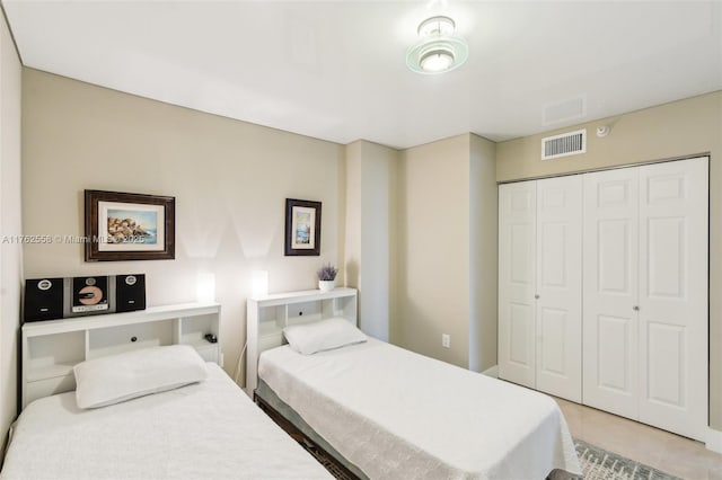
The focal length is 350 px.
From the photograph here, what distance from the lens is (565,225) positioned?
3.15 meters

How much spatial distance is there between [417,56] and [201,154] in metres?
1.86

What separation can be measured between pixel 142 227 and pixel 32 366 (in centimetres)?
101

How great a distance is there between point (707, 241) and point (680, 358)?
87 centimetres

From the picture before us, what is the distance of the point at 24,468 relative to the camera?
136cm

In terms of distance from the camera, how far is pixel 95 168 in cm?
230

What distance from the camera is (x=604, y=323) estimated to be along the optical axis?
2934mm

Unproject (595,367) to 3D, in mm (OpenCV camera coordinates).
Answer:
(1986, 1086, 2973)

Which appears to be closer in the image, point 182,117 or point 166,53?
point 166,53

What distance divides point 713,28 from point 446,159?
1980 millimetres

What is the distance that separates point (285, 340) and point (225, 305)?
591 millimetres

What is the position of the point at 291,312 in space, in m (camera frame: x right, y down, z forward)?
(-0.64, 0.67, 3.21)

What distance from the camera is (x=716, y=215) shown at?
2.40 metres

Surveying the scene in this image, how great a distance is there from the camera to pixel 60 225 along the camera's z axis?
7.18 ft

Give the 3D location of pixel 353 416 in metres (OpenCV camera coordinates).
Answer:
(-0.04, 0.95, 1.89)

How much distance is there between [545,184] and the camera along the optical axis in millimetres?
3254

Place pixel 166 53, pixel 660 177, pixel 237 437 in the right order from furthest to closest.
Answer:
pixel 660 177
pixel 166 53
pixel 237 437

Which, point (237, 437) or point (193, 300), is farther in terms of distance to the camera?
point (193, 300)

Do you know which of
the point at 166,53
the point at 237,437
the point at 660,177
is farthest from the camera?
the point at 660,177

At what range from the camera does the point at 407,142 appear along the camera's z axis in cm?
362

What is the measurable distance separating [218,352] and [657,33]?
3214 mm

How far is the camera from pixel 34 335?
6.28 ft

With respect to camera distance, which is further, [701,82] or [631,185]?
[631,185]
